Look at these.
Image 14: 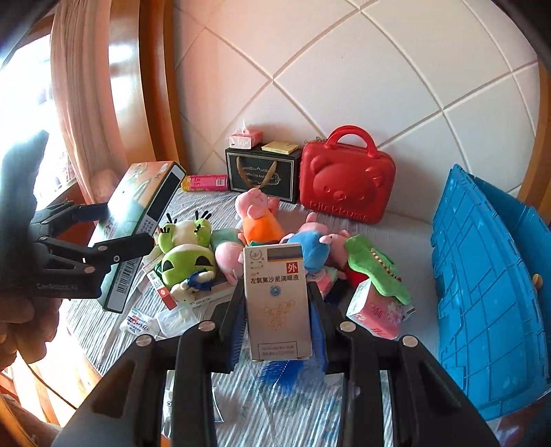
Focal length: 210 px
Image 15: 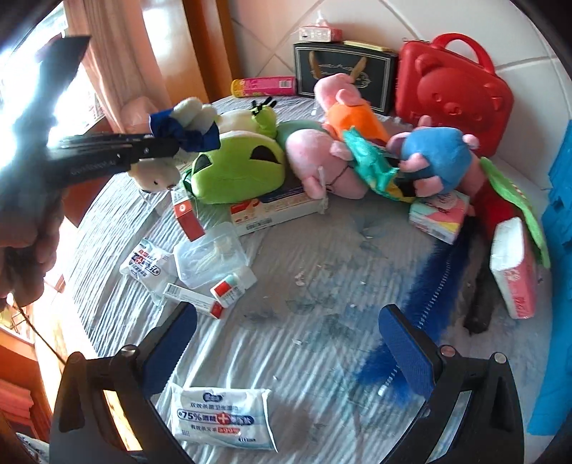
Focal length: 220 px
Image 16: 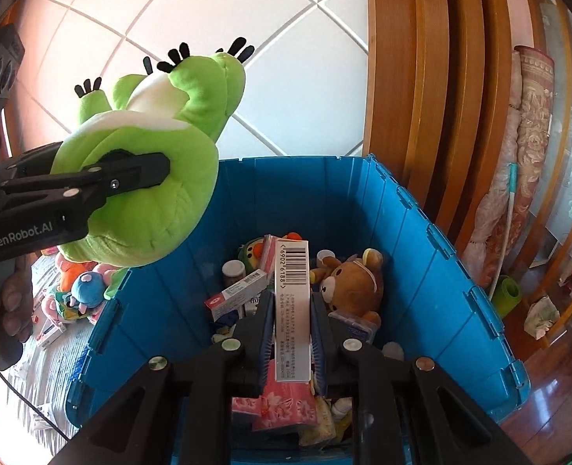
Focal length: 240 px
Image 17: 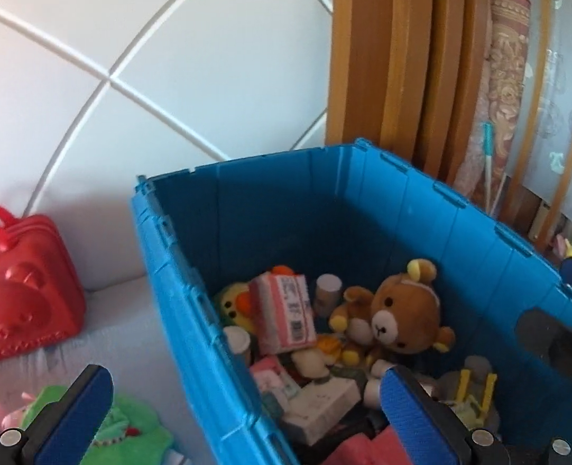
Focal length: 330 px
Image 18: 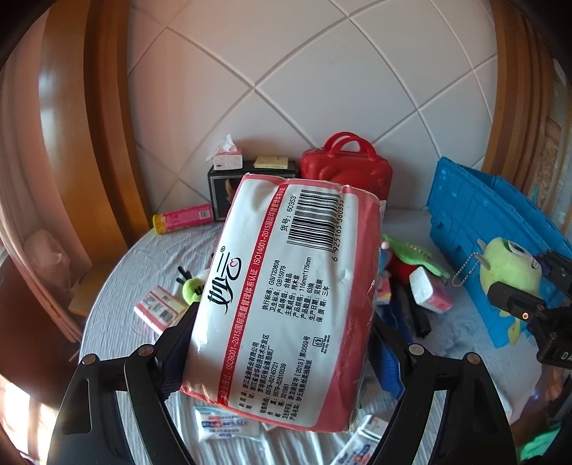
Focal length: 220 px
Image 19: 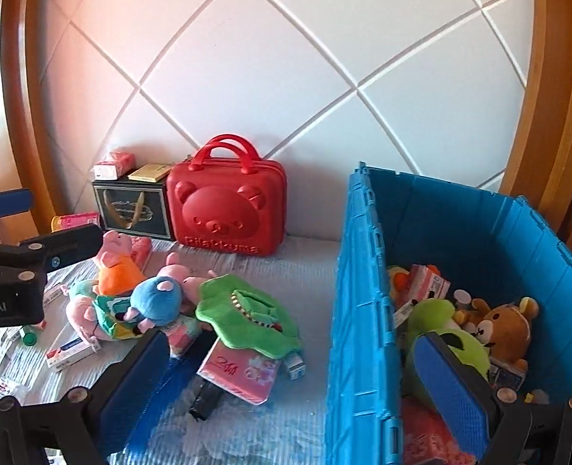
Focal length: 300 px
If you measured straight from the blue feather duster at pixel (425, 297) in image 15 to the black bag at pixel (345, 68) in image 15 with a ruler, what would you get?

Approximately 557 mm.

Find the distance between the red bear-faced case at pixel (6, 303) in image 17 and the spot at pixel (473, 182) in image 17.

Approximately 1248 mm.

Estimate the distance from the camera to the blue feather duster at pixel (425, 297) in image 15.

About 204 mm.

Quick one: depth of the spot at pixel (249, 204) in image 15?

Looks like 301 mm.

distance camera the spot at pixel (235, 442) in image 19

I'd say 387 mm.

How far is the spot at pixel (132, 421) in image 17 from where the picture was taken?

Its depth is about 364 mm.

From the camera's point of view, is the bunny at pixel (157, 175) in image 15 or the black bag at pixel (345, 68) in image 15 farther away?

The black bag sits farther back.

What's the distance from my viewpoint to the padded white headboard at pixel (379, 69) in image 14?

Depth: 460 mm.

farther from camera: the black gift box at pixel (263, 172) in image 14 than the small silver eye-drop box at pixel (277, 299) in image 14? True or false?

true

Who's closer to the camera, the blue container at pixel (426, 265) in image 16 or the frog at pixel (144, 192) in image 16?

Should be the frog.

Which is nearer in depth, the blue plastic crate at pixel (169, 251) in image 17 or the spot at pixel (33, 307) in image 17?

The closer one is the blue plastic crate at pixel (169, 251) in image 17.

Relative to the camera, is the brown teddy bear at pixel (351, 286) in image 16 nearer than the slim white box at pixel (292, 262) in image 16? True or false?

false

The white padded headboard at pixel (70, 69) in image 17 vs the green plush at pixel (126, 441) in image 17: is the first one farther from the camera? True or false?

true

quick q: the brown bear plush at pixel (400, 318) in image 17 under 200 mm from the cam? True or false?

false

